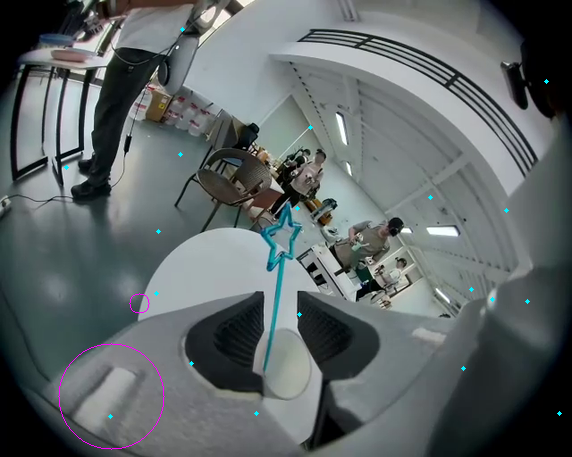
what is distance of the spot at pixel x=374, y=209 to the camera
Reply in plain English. Roughly 14.4 ft.
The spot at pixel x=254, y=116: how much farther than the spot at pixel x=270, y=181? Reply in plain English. 6.6 ft farther.
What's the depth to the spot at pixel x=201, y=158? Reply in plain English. About 6.2 ft from the camera.
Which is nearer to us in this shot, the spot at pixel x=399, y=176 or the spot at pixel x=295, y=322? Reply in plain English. The spot at pixel x=295, y=322, I think.
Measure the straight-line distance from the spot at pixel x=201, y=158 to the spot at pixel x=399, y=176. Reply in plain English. Around 14.1 ft.
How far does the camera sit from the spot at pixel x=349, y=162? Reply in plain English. 15.1 ft or so.
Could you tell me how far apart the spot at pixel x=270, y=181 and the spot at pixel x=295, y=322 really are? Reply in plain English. About 3.2 ft.
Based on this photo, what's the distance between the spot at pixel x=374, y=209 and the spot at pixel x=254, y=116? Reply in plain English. 16.3 ft
